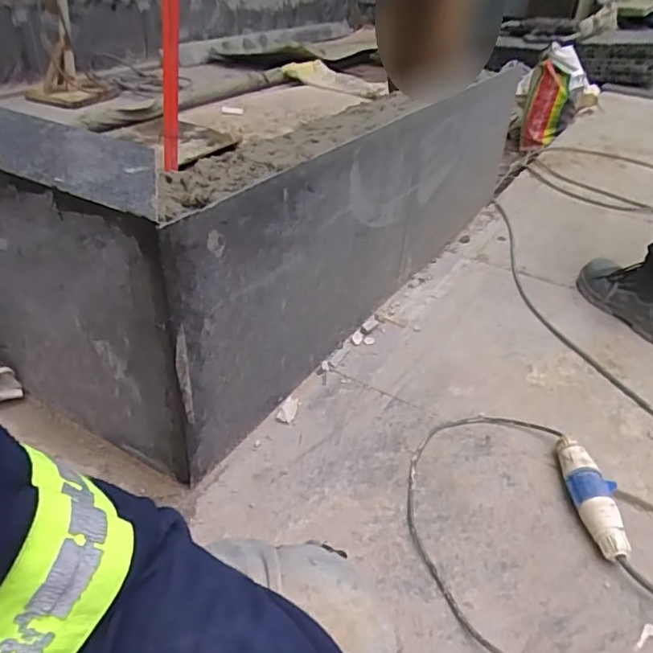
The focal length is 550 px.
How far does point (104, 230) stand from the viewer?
2.012 feet

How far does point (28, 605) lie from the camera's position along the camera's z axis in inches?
8.60

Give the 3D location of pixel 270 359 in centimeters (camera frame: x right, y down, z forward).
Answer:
(-8.7, 5.2, 86.1)

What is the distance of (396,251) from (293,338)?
0.414 m

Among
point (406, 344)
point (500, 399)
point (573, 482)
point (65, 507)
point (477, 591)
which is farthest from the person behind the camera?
point (406, 344)

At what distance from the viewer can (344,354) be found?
1068 mm

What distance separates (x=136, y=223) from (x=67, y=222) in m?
0.122

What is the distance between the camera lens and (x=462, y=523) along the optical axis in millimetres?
772

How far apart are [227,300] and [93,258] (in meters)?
0.165

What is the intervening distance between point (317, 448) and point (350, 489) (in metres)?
0.089

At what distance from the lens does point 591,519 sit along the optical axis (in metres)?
0.756

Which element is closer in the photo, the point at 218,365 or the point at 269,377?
the point at 218,365

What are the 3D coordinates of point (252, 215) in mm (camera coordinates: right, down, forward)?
(-94, -142, 704)

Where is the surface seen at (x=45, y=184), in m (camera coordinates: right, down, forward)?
(-0.325, -0.164, 0.640)

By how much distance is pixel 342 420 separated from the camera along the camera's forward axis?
0.926 metres

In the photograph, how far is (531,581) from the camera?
708mm

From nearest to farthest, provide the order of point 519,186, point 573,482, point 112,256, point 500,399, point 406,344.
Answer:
point 112,256 < point 573,482 < point 500,399 < point 406,344 < point 519,186

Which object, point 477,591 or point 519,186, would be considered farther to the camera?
point 519,186

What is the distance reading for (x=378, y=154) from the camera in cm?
101.1

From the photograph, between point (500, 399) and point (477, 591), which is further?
point (500, 399)

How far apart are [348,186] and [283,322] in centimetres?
24.5

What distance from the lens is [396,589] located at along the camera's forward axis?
0.685 m

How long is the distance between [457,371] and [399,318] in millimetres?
207
